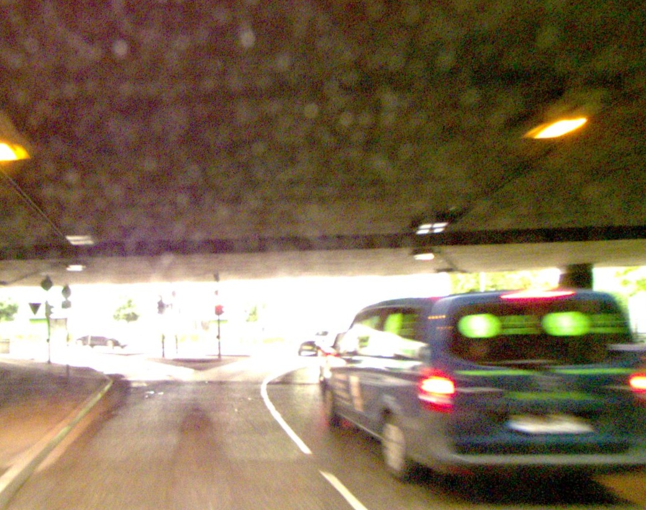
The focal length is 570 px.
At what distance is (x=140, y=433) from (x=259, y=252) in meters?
14.4

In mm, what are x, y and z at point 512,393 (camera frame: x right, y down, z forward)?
(1393, 1107, 4908)

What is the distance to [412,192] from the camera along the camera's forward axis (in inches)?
510

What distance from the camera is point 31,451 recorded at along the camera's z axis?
628 centimetres

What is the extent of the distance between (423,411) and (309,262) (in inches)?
802

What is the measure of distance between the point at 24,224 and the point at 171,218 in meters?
3.71

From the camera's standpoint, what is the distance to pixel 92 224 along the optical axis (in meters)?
13.6

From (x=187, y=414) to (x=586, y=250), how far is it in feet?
69.7

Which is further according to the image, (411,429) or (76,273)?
(76,273)

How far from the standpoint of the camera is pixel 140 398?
40.6ft

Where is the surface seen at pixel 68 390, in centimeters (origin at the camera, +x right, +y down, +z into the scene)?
(-646, 338, 1309)

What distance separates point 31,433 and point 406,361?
5.62 meters

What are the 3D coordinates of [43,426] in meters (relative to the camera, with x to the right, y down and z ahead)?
(-4.45, 2.71, 8.07)

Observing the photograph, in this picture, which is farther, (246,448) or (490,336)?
(246,448)

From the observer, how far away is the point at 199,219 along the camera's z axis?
45.7ft

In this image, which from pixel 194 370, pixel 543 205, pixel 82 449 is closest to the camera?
pixel 82 449

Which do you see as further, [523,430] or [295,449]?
[295,449]

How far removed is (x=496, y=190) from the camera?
13621mm

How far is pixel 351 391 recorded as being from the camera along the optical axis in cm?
719

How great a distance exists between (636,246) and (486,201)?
15030 mm

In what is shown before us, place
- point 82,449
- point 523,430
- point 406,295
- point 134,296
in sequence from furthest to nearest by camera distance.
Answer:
point 406,295 > point 134,296 > point 82,449 > point 523,430

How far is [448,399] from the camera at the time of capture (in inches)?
193

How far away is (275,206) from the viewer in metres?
13.2
